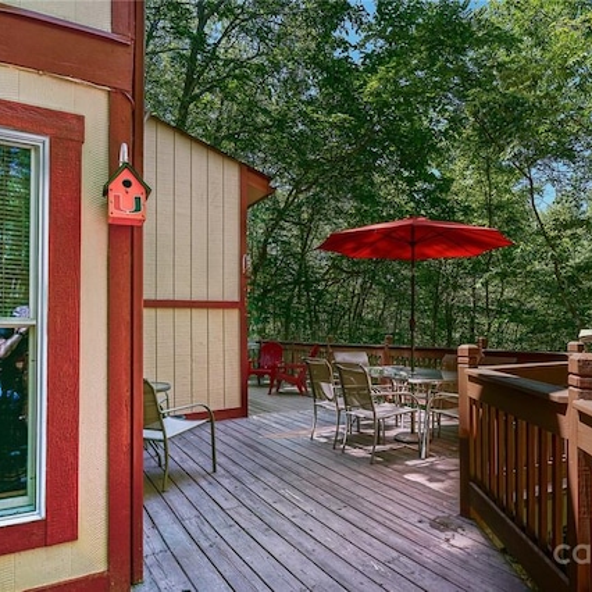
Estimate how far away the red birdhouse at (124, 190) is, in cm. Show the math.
Endpoints: (127, 162), (127, 225)
True span ≈ 29.1 cm
Apparent span = 225 - 162 = 63 px
Focal length ≈ 480 px
Depth = focal length × true span / apparent span = 480 × 29.1 / 63 = 221.7 cm
